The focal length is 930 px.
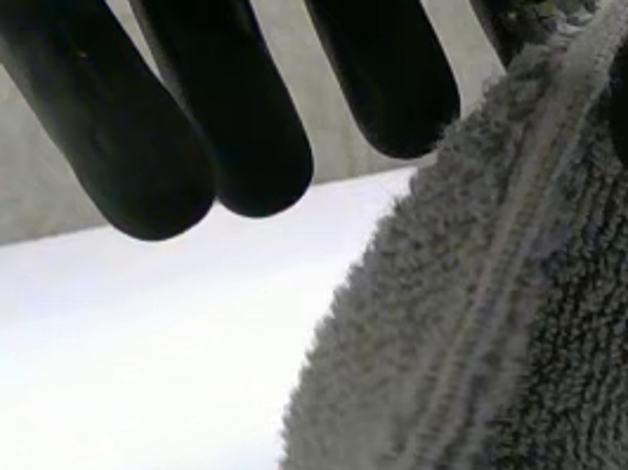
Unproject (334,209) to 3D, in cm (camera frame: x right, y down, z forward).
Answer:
(1.5, -1.8, 65.1)

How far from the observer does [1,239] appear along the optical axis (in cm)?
67.6

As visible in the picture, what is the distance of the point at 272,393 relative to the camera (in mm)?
397

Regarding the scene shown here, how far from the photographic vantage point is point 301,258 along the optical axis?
55.7cm

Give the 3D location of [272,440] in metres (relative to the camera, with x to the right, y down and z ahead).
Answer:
(-0.015, 0.079, 0.361)

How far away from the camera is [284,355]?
431 mm

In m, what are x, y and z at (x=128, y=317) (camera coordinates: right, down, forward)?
(-0.097, 0.044, 0.510)

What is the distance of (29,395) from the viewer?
433mm

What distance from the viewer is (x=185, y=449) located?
36.4 cm

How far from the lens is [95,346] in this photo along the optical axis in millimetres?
477

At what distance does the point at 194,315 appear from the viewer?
49.9 centimetres

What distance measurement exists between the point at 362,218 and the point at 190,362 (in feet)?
0.69

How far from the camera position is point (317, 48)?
68.4cm
